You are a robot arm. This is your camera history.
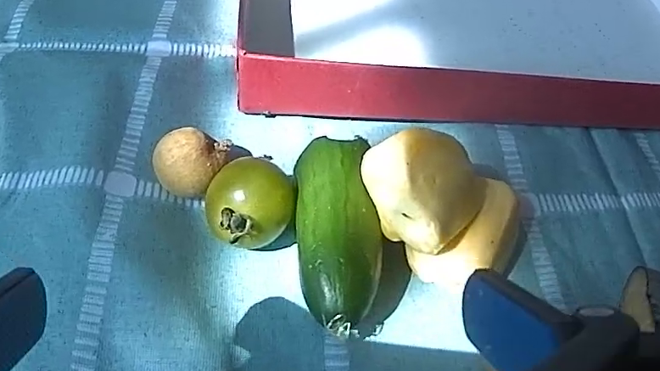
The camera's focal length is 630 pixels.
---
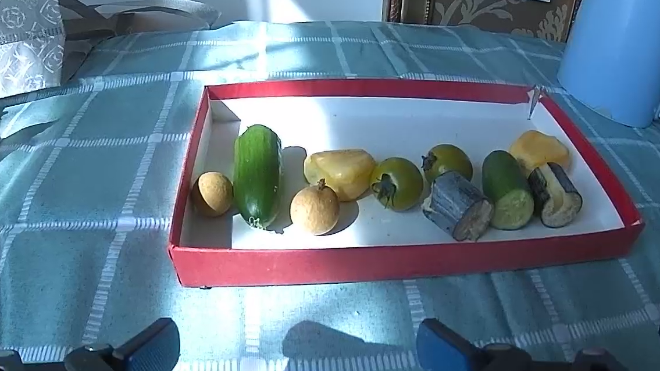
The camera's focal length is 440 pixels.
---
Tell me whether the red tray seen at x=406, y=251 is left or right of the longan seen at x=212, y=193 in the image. Right.
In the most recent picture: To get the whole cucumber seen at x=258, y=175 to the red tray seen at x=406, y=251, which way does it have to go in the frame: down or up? Down.
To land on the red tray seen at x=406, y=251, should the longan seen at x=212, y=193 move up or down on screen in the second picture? Down.
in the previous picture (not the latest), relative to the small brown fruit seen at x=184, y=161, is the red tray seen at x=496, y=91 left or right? Right.
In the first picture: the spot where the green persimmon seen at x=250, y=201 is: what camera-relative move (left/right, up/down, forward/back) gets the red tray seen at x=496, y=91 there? 11.6 centimetres left, 4.3 centimetres down, 5.7 centimetres back.
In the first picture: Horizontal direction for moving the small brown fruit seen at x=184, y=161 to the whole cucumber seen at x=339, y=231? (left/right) Right.
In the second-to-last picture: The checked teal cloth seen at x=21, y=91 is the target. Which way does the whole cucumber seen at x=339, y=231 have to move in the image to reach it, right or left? Left.
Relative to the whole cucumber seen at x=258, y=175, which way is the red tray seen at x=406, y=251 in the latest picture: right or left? Right.
